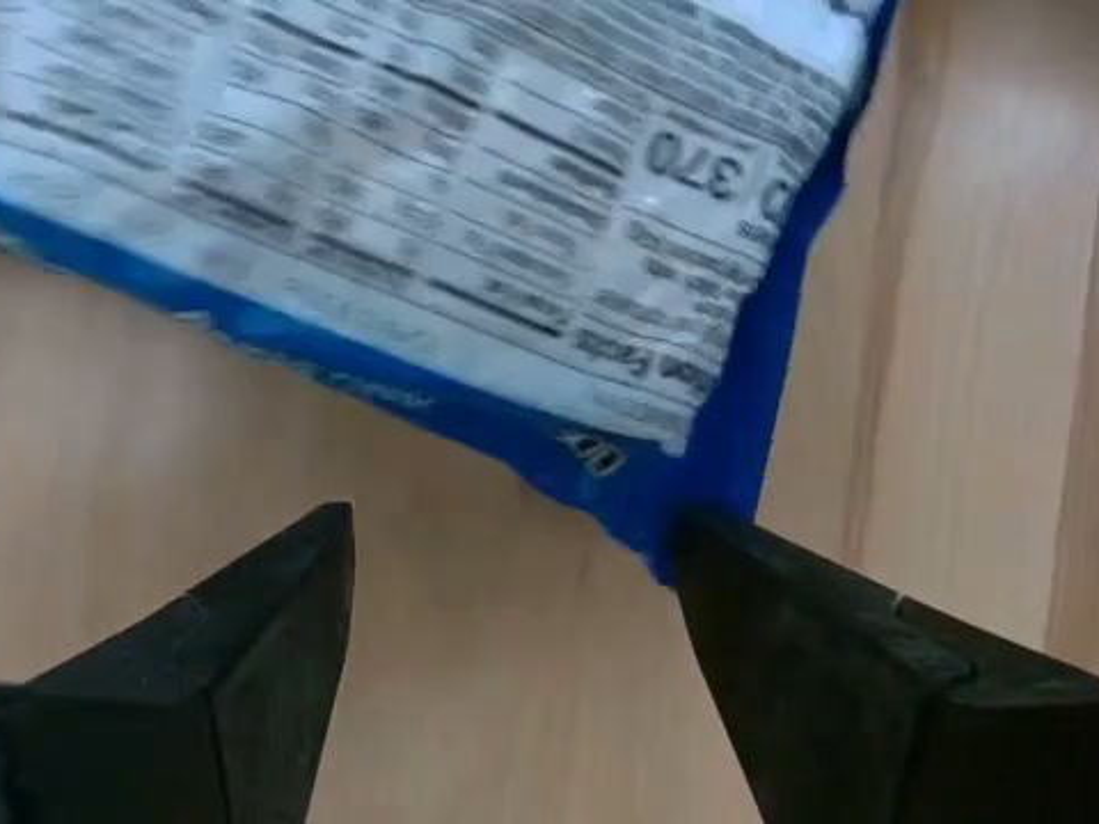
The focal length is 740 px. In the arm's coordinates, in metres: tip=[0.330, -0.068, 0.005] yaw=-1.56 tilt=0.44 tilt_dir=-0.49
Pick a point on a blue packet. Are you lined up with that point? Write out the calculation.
Blue packet: pixel (475, 197)
Going straight down, the gripper lands at: (506, 542)
Gap right in the image: about -0.012 m
Gap up in the image: about 0.044 m
Image right, in the arm's axes = (cos(yaw), sin(yaw)) = (cos(-1.56), sin(-1.56)) = (0.011, -1.000)
Image up, in the arm's axes = (-sin(yaw), cos(yaw)) = (1.000, 0.011)
Move = gap right * image right + gap up * image up = -0.012 * (0.011, -1.000) + 0.044 * (1.000, 0.011) = (0.044, 0.012) m
Target = tip + move = (0.330, -0.068) + (0.044, 0.012) = (0.374, -0.056) m
Length of the move = sqrt(0.044^2 + 0.012^2) = 0.046 m
Lined up (within 0.02 m)? 0.046 >= 0.02, so no
